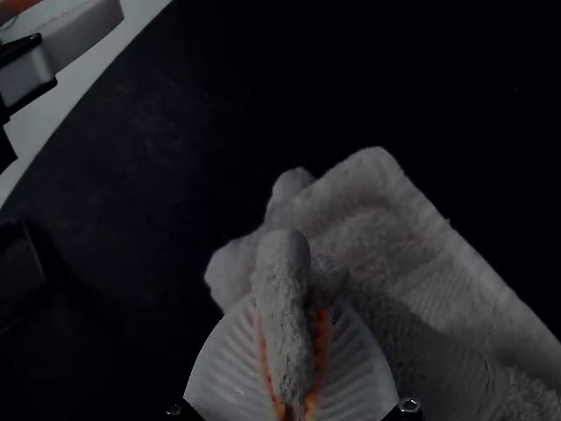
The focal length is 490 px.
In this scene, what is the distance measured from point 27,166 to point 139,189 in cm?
20.4

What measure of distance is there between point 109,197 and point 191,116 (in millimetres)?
86

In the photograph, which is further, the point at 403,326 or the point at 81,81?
the point at 81,81

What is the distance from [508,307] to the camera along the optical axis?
0.561ft

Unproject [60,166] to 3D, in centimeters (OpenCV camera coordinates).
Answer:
(-20.4, -4.8, 39.2)

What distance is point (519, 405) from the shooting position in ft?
0.45

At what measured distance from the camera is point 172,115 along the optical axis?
0.34 metres

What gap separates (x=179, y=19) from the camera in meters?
0.39

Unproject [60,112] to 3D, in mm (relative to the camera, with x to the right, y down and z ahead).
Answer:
(-234, -110, 438)

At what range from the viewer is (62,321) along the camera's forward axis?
31.7 centimetres

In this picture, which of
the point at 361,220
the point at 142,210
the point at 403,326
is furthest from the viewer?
the point at 142,210

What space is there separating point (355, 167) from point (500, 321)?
9.4 cm

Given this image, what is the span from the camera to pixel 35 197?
39.7 cm

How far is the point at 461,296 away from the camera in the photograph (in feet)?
0.60

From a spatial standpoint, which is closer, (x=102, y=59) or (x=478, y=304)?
(x=478, y=304)

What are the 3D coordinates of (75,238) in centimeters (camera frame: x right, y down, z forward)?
(-16.2, 1.4, 34.1)

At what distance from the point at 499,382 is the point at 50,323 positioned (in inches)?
12.33

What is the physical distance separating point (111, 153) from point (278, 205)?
0.627 feet

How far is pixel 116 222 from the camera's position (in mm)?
323

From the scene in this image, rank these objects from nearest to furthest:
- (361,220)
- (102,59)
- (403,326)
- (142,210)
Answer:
(403,326), (361,220), (142,210), (102,59)

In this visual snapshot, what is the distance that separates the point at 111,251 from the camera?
0.31 meters

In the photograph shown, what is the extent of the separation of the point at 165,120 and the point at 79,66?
209mm

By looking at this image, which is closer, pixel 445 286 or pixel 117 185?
pixel 445 286
